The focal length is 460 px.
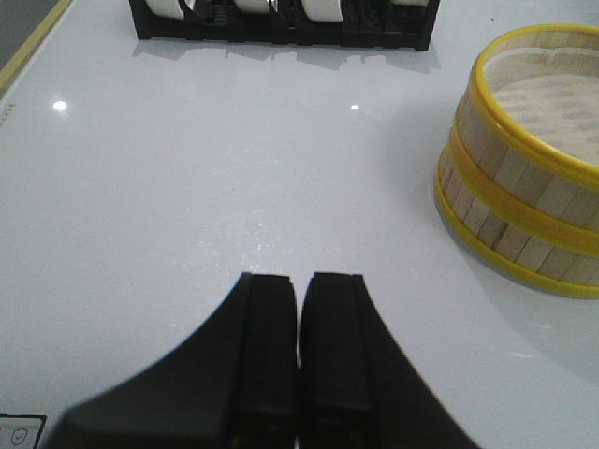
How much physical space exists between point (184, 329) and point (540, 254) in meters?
0.285

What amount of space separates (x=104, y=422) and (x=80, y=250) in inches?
14.80

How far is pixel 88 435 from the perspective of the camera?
60 mm

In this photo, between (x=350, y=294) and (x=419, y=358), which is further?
(x=419, y=358)

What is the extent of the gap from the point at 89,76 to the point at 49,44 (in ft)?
0.340

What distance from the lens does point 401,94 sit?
0.574 metres

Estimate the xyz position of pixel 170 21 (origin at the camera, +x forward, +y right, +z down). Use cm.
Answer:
(62.9, -17.6, -24.9)

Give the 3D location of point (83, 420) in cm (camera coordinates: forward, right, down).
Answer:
(6.3, -2.9, 2.9)

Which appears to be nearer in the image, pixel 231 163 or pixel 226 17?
pixel 231 163

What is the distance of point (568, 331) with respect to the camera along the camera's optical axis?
0.363m

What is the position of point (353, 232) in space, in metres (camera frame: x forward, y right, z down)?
(0.423, 0.049, 0.027)

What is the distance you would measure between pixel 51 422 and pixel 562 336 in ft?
1.234

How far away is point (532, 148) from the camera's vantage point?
32.0cm

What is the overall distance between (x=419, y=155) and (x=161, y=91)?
0.317m

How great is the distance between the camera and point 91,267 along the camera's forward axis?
38.8 centimetres

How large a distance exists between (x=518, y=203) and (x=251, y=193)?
9.33 inches

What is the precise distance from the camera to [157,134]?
50.7cm

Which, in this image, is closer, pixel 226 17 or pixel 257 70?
pixel 257 70

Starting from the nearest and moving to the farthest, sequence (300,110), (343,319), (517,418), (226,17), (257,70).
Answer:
(343,319) < (517,418) < (300,110) < (257,70) < (226,17)

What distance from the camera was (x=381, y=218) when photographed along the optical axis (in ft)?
1.430

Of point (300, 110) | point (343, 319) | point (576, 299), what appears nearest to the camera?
point (343, 319)

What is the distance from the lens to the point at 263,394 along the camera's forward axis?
0.075m

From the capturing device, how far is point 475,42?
26.02 inches
